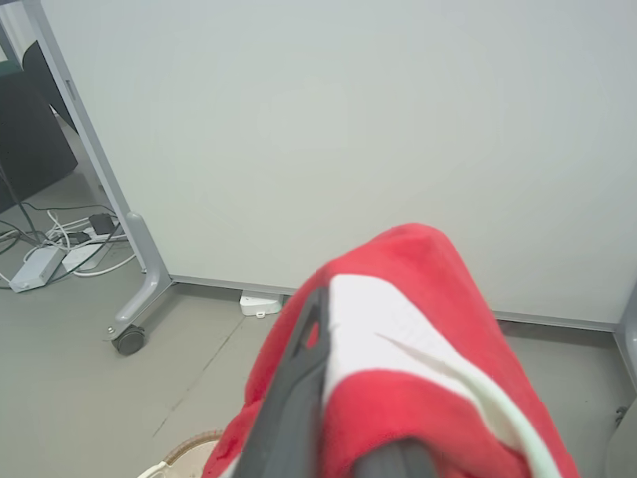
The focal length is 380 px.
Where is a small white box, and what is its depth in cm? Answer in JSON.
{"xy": [43, 261], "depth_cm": 111.1}
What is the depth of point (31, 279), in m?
1.053
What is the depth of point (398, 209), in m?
0.622
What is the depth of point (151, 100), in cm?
63.0
